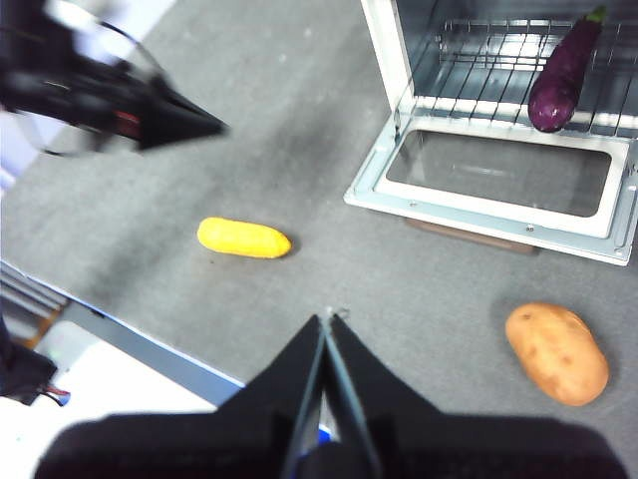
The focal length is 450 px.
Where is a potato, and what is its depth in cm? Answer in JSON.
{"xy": [557, 351], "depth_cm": 36.2}
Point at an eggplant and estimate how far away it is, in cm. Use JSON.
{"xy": [560, 73], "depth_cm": 42.7}
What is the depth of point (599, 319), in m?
0.417
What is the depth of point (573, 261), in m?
0.453
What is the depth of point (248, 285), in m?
0.561
